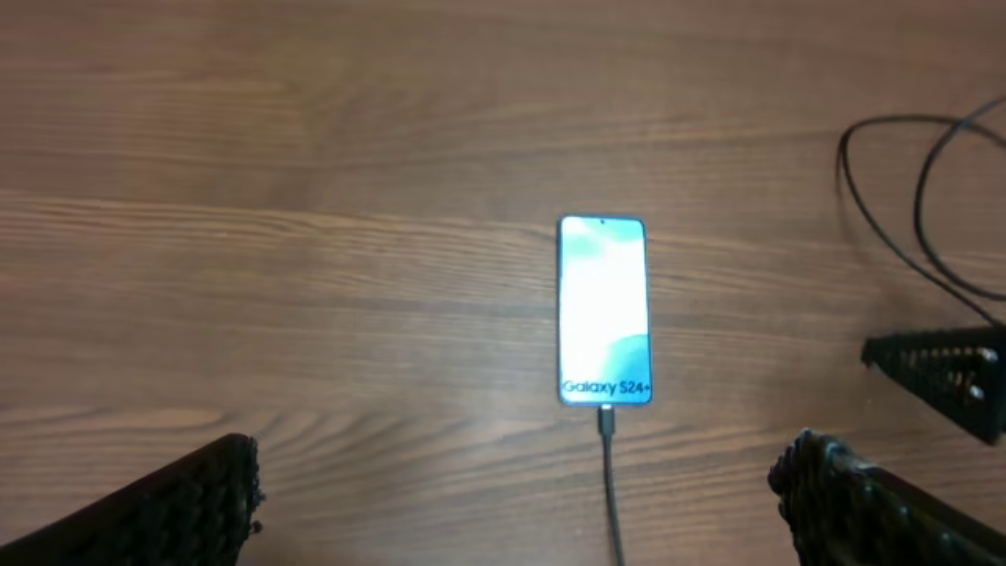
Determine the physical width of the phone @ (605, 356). Best guess: 7.5cm.
